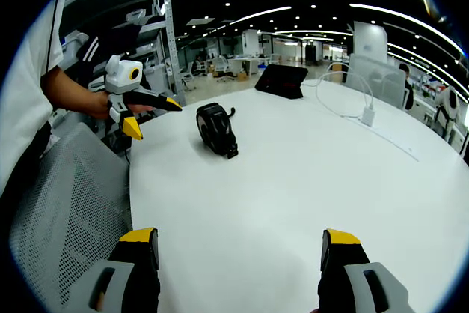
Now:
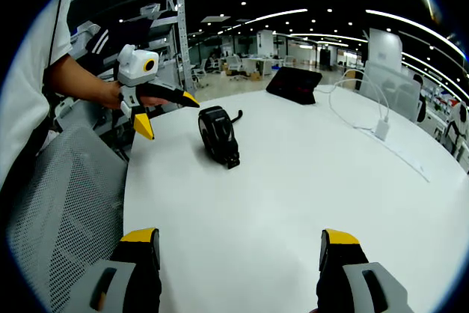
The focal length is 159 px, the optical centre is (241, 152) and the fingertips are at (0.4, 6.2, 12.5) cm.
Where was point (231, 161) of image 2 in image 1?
[230, 152]
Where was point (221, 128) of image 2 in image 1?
[219, 122]
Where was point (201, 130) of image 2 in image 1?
[200, 126]
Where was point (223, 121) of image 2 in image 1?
[221, 115]
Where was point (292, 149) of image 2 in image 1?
[285, 138]
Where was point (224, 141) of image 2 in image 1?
[223, 134]
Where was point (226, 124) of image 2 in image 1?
[224, 118]
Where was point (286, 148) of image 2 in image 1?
[279, 138]
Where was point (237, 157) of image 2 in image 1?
[235, 148]
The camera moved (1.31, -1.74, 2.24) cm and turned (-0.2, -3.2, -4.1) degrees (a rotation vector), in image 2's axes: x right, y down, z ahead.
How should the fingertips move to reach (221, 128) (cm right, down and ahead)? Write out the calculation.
In image 1: (219, 122)
Lens distortion: small
With the camera's turn undone = (219, 122) rotated by (0.2, 3.2, 4.1) degrees = (230, 120)
Shift in x = 230 − 221 = 9 px, too small to triangulate
Estimated depth ≈ 24.8 cm
Right of the camera ≈ -3.2 cm
Down from the camera ≈ -3.9 cm
From the fingertips = (right, down, depth) − fingertips = (-3.2, -3.9, 24.8) − (0.4, 6.2, 12.5) = (-3.6, -10.1, 12.3) cm
Between the fingers? no
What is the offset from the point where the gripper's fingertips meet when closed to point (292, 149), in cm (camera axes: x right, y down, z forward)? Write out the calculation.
In image 1: (285, 138)
Lens distortion: small
With the camera's turn undone = (285, 138) rotated by (0.2, 3.2, 4.1) degrees = (296, 141)
Shift in y = 141 − 149 = -8 px, too small to triangulate
Estimated depth ≈ 29.8 cm
Right of the camera ≈ 10.1 cm
Down from the camera ≈ -0.7 cm
From the fingertips = (right, down, depth) − fingertips = (10.1, -0.7, 29.8) − (0.4, 6.2, 12.5) = (9.7, -6.9, 17.3) cm
Between the fingers? no
